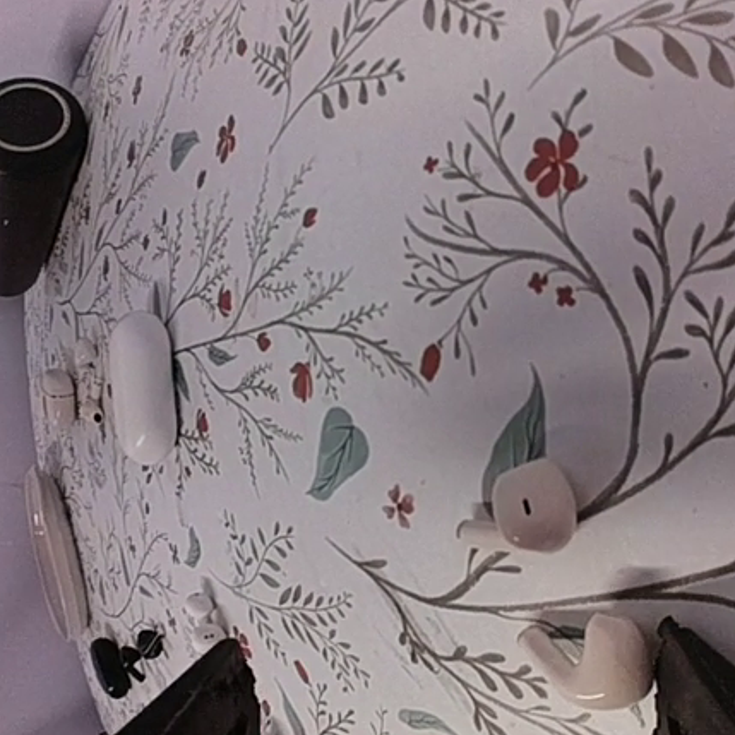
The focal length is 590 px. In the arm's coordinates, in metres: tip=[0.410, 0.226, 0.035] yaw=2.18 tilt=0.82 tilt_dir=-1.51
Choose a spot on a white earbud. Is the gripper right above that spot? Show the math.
White earbud: pixel (610, 677)
Going straight down, the gripper lands at: (543, 615)
Error right in the image ≈ 0.020 m
Error up in the image ≈ -0.005 m
Image right, in the arm's axes = (cos(yaw), sin(yaw)) = (cos(2.18), sin(2.18)) = (-0.572, 0.820)
Image up, in the arm's axes = (-sin(yaw), cos(yaw)) = (-0.820, -0.572)
Move = error right * image right + error up * image up = 0.020 * (-0.572, 0.820) + (-0.005) * (-0.820, -0.572) = (-0.007, 0.019) m
Goal = tip + move = (0.410, 0.226) + (-0.007, 0.019) = (0.403, 0.245) m
Length of the move = sqrt((-0.007)^2 + 0.019^2) = 0.02025 m
Lined up (within 0.02 m)? 0.02025 >= 0.02, so no
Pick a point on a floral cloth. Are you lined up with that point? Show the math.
Floral cloth: pixel (641, 223)
Going straight down, the gripper lands at: (543, 615)
Error right in the image ≈ 0.022 m
Error up in the image ≈ 0.077 m
Image right, in the arm's axes = (cos(yaw), sin(yaw)) = (cos(2.18), sin(2.18)) = (-0.572, 0.820)
Image up, in the arm's axes = (-sin(yaw), cos(yaw)) = (-0.820, -0.572)
Move = error right * image right + error up * image up = 0.022 * (-0.572, 0.820) + 0.077 * (-0.820, -0.572) = (-0.076, -0.026) m
Goal = tip + move = (0.410, 0.226) + (-0.076, -0.026) = (0.334, 0.200) m
Length of the move = sqrt((-0.076)^2 + (-0.026)^2) = 0.080 m
Lined up (within 0.02 m)? 0.080 >= 0.02, so no
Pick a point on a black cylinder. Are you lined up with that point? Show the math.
Black cylinder: pixel (24, 129)
Going straight down, the gripper lands at: (543, 615)
Error right in the image ≈ -0.366 m
Error up in the image ≈ 0.218 m
Image right, in the arm's axes = (cos(yaw), sin(yaw)) = (cos(2.18), sin(2.18)) = (-0.572, 0.820)
Image up, in the arm's axes = (-sin(yaw), cos(yaw)) = (-0.820, -0.572)
Move = error right * image right + error up * image up = -0.366 * (-0.572, 0.820) + 0.218 * (-0.820, -0.572) = (0.031, -0.425) m
Goal = tip + move = (0.410, 0.226) + (0.031, -0.425) = (0.441, -0.199) m
Length of the move = sqrt(0.031^2 + (-0.425)^2) = 0.426 m
Lined up (within 0.02 m)? 0.426 >= 0.02, so no
